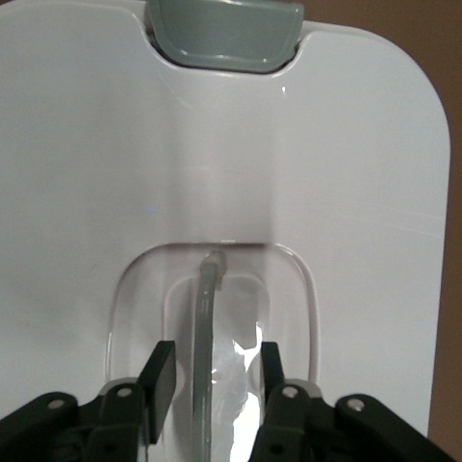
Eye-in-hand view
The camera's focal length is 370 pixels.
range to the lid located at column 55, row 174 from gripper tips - 11 cm.
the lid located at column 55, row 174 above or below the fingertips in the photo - Above.
